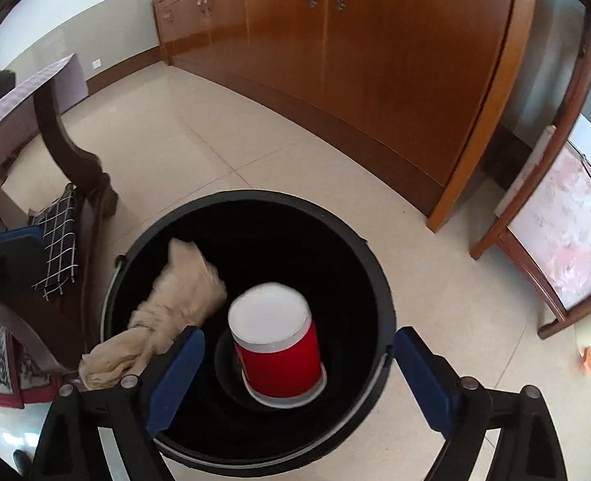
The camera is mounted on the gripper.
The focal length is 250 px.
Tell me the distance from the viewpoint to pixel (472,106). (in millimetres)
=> 301mm
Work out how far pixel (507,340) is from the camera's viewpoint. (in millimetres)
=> 360mm
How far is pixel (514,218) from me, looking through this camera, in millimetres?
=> 367mm
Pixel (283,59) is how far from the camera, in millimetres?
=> 607mm
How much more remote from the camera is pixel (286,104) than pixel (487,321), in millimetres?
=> 352mm
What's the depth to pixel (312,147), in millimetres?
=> 689mm
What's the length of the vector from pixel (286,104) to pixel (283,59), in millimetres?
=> 162mm
